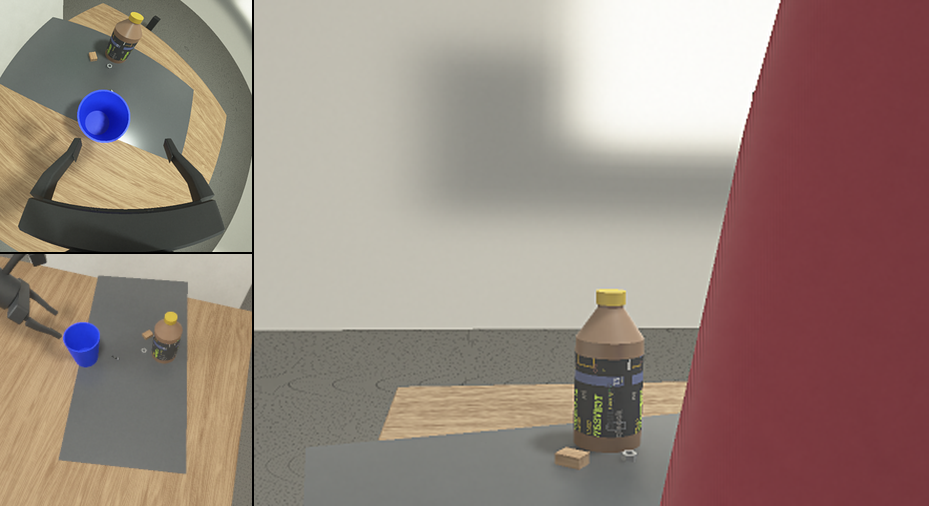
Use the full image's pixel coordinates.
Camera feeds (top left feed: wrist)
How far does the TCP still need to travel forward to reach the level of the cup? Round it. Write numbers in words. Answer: six inches
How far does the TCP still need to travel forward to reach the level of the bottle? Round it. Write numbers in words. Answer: eight inches
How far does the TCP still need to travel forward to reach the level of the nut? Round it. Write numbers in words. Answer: ten inches
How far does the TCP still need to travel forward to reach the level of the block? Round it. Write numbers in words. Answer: ten inches
